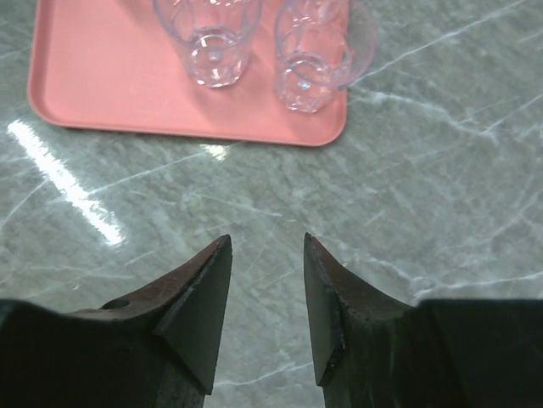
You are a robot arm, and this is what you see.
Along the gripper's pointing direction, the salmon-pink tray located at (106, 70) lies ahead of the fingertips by 22.9 cm.
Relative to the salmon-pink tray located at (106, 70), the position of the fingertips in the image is lower.
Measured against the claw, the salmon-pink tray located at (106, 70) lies left.
